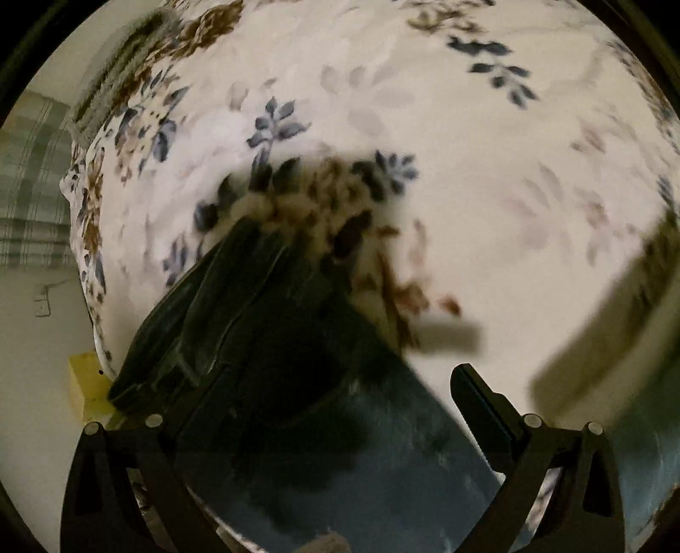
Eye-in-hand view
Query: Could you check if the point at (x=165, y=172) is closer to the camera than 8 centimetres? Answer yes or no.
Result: No
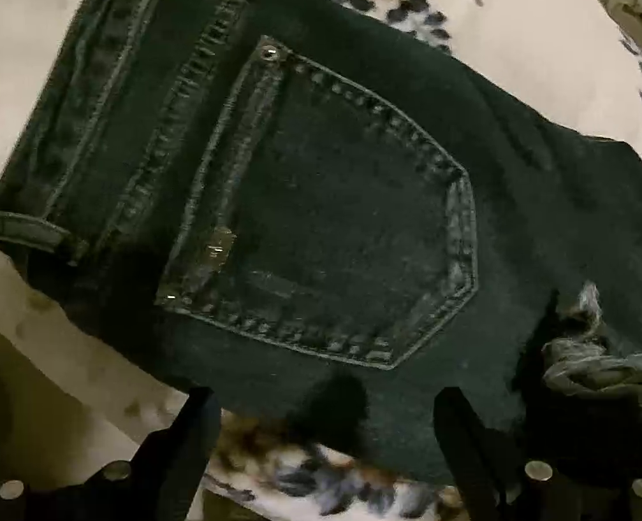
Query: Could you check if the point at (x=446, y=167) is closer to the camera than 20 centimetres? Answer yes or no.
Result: Yes
